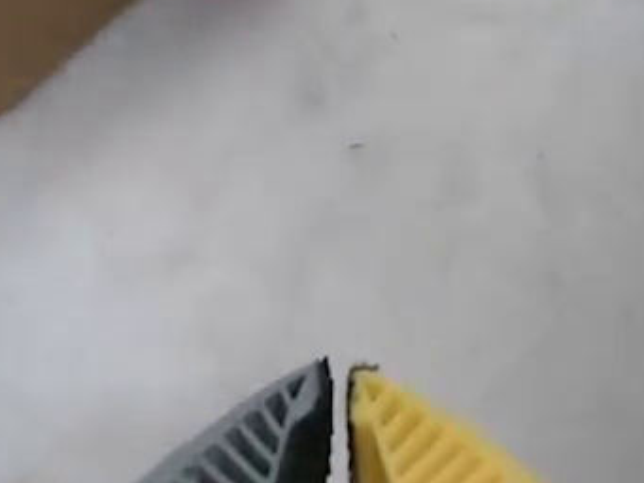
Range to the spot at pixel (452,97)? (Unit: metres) about 0.178 m
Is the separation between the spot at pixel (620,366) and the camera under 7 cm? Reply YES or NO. NO
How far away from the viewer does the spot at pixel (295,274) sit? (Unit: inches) about 7.1 in
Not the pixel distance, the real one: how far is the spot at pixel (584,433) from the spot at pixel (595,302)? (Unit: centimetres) about 2.5 cm
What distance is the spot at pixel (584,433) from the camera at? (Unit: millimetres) about 156 mm
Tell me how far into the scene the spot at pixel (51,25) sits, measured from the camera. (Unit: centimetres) about 18.4 cm
